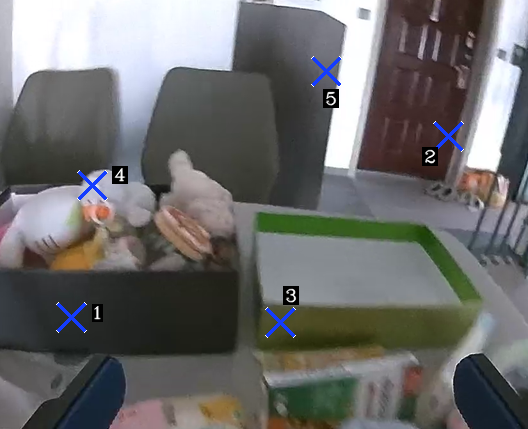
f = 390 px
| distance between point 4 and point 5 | 116.6 centimeters |
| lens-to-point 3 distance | 39.5 centimeters |
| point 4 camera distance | 37.7 centimeters |
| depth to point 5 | 135.6 centimeters |
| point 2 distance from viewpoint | 312.1 centimeters |
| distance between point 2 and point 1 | 339.7 centimeters |
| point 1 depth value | 34.9 centimeters |
